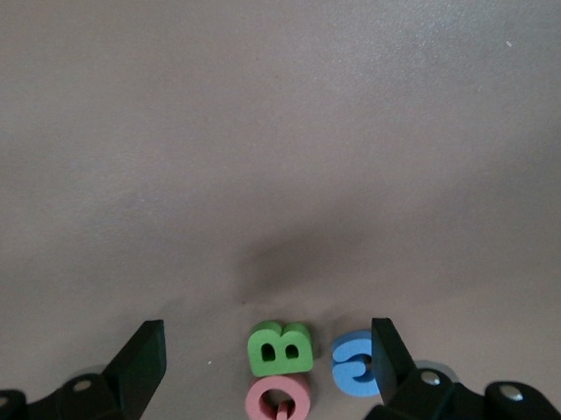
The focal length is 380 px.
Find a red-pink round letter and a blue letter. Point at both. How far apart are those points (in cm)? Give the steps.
Red-pink round letter: pixel (278, 401), depth ≈ 20.1 cm
Blue letter: pixel (352, 366), depth ≈ 18.8 cm
Offset across the image ≈ 4.5 cm
Depth offset = 20.1 - 18.8 = 1.3 cm
Distance = sqrt(offset across the image^2 + depth offset^2) = sqrt(4.5^2 + 1.3^2) = 4.7 cm
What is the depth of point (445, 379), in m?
0.104
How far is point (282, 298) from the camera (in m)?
0.192
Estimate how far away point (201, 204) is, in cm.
18.7
